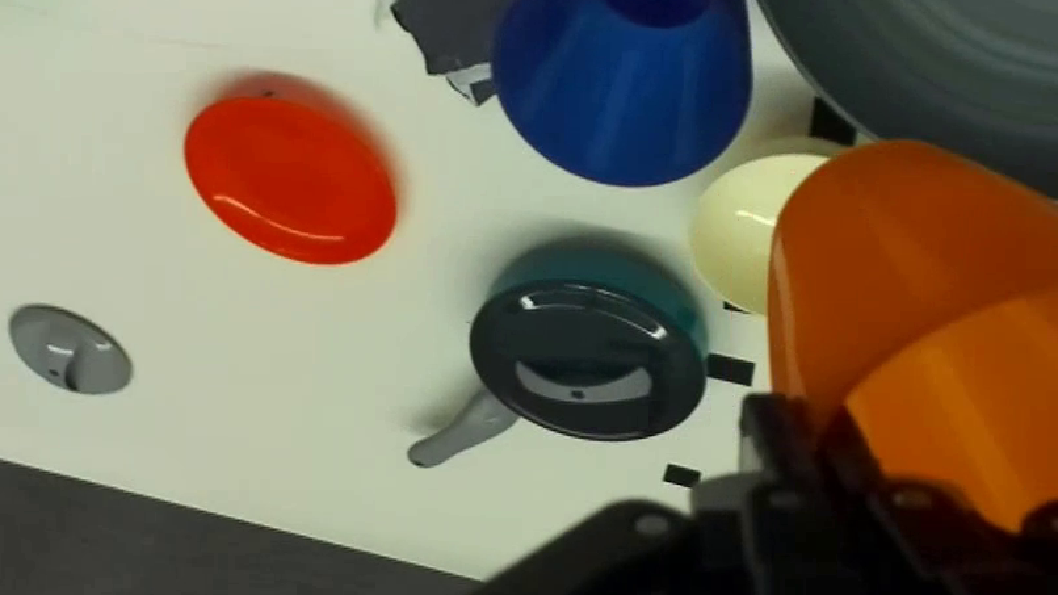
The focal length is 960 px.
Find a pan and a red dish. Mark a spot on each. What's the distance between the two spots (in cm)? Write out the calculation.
Pan: at (588, 344), depth ≈ 43.8 cm
Red dish: at (290, 174), depth ≈ 42.3 cm
Offset across the image ≈ 15.1 cm
Depth offset = 43.8 − 42.3 = 1.5 cm
Total distance = √(offset across the image² + depth offset²) = √(15.1² + 1.5²) = 15.2 cm
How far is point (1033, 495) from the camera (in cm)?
18.0
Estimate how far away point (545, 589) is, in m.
0.108
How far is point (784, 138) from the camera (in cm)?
36.6
